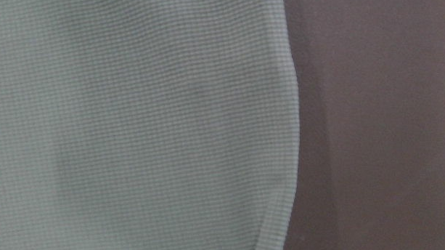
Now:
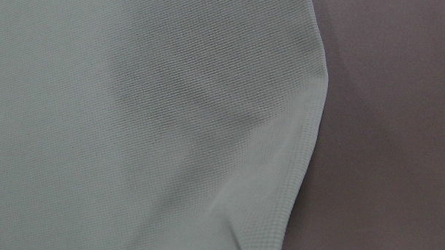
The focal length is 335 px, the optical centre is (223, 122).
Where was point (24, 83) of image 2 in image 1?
out of view
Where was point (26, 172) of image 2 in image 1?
out of view
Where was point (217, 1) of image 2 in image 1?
out of view
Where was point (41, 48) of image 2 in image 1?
out of view
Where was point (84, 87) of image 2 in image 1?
out of view
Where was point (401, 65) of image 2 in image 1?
out of view
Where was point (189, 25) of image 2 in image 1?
out of view
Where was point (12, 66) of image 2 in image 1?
out of view
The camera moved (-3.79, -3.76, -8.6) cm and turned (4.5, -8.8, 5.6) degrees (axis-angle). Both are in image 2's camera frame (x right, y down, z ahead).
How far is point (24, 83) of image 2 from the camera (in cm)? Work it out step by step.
In image 1: out of view, so can't triangulate
Estimated depth ≈ 28.7 cm
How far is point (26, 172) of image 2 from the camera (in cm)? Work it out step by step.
In image 1: out of view, so can't triangulate
Estimated depth ≈ 28.0 cm
